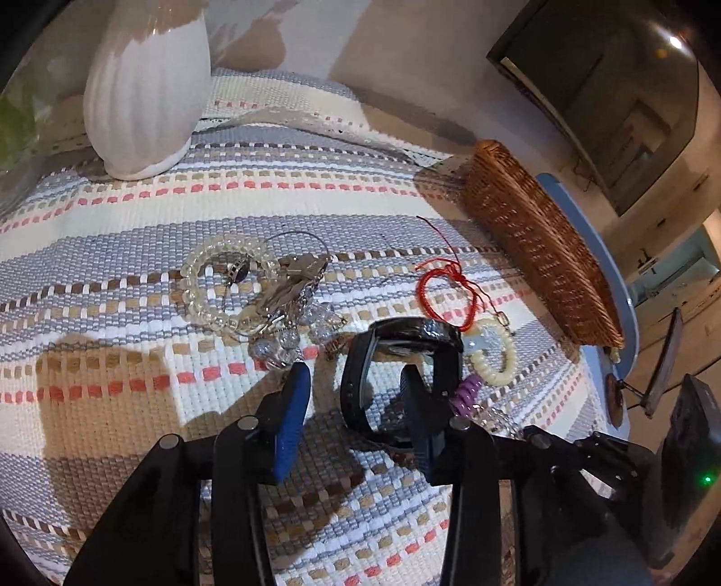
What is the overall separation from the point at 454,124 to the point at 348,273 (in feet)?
1.094

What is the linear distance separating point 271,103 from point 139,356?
0.785ft

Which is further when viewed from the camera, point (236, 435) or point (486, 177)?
point (486, 177)

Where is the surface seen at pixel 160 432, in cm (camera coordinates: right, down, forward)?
(-8.6, 5.7, 8.8)

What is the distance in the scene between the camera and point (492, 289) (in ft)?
0.763

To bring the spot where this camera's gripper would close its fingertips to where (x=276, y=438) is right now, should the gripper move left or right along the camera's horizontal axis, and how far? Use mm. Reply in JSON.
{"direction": "left", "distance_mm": 23}

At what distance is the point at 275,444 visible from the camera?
0.069 metres

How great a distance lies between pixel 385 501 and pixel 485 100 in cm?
48.2

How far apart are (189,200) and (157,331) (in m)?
0.091

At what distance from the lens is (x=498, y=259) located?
26.4 centimetres

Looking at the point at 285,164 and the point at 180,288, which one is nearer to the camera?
the point at 180,288

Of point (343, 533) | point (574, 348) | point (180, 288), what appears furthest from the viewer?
point (574, 348)

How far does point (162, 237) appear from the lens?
0.129m

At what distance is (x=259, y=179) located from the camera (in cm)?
18.0

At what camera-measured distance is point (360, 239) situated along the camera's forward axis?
192mm

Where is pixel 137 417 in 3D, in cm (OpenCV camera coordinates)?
(-9.7, 5.2, 8.5)

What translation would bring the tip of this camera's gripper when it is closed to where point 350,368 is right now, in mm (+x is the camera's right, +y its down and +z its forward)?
(-3, -7, -18)

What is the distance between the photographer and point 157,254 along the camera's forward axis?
124 mm

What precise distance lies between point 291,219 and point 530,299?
25.3 cm

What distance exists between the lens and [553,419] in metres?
0.192

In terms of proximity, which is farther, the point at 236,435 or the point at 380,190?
the point at 380,190

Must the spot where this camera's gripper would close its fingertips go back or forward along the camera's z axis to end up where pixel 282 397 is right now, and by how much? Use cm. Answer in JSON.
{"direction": "back", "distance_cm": 3.9}

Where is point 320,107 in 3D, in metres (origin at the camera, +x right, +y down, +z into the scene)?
(-0.038, -0.195, 0.229)

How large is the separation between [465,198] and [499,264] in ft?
0.261

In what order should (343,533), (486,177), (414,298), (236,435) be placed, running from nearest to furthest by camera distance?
(236,435) < (343,533) < (414,298) < (486,177)

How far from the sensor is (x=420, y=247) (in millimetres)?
213

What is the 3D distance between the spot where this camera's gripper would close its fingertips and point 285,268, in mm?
68
